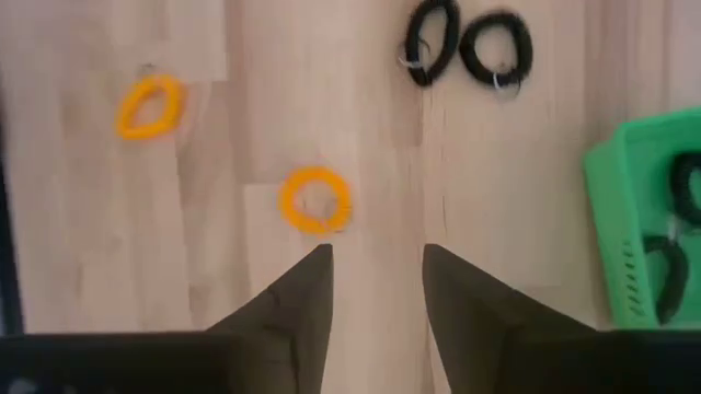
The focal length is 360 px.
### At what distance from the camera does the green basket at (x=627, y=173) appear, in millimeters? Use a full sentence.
The depth of the green basket at (x=627, y=173) is 187mm.

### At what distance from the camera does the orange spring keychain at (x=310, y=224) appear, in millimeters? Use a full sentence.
The depth of the orange spring keychain at (x=310, y=224) is 264mm.

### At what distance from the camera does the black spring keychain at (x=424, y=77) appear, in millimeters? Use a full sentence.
The depth of the black spring keychain at (x=424, y=77) is 245mm.

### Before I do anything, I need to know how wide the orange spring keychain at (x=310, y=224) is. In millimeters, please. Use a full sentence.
A gripper closing on the orange spring keychain at (x=310, y=224) needs an opening of about 53mm.

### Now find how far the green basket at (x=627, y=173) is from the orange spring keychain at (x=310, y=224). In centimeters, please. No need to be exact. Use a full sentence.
The vector from the orange spring keychain at (x=310, y=224) to the green basket at (x=627, y=173) has a length of 19cm.

